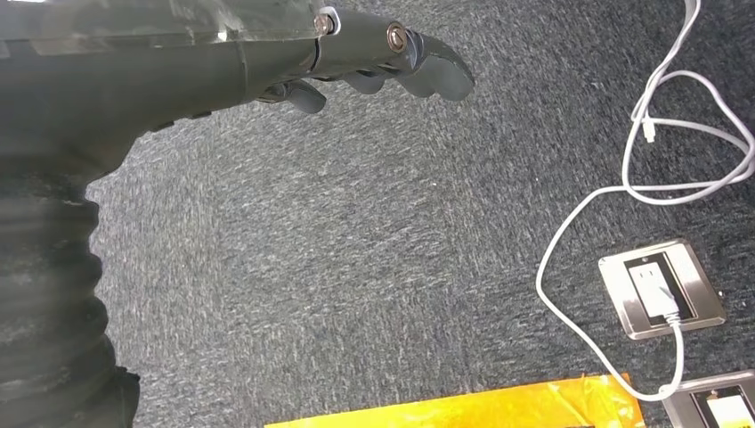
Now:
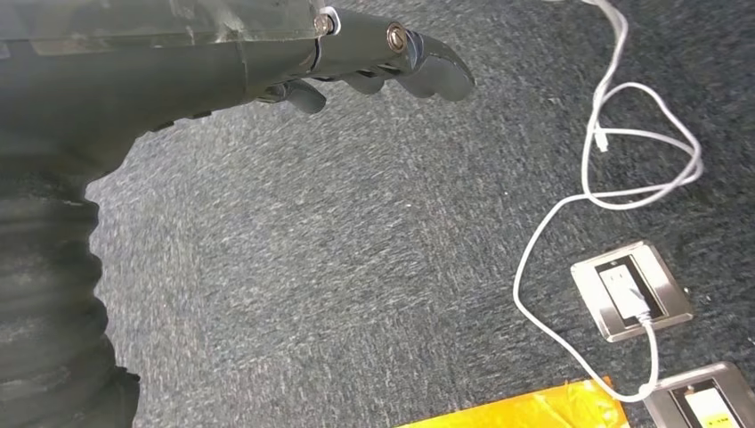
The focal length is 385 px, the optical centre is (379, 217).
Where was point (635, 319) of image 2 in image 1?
[662, 319]
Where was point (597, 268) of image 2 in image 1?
[627, 264]
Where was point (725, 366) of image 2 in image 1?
[752, 374]
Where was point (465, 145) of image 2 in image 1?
[497, 126]
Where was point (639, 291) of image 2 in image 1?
[669, 290]
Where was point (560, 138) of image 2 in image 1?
[600, 125]
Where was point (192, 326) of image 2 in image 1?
[209, 288]
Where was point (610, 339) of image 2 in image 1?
[633, 336]
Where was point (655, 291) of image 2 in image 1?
[687, 291]
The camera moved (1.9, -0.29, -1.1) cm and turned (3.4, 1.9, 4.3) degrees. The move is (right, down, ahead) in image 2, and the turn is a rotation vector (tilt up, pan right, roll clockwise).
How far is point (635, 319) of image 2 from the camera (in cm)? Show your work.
In image 1: (662, 319)
Lens distortion: small
With the camera's turn undone = (662, 319) rotated by (-3.4, -1.9, -4.3) degrees = (655, 320)
Shift in x = 655 - 635 = 20 px
Pixels from centre = 655 - 379 = 276 px
Depth = (focal length × move right - pixels from centre × move ahead) / shift = (385 × 1.9 - 276 × (-1.1)) / 20 = (731.5 - (-303.6)) / 20 = 1035.1 / 20 = 51.8 cm
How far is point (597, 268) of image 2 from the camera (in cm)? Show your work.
In image 1: (627, 264)
Lens distortion: small
With the camera's turn undone = (627, 264) rotated by (-3.4, -1.9, -4.3) degrees = (615, 268)
Shift in x = 615 - 597 = 18 px
Pixels from centre = 615 - 379 = 236 px
Depth = (focal length × move right - pixels from centre × move ahead) / shift = (385 × 1.9 - 236 × (-1.1)) / 18 = (731.5 - (-259.6)) / 18 = 991.1 / 18 = 55.1 cm
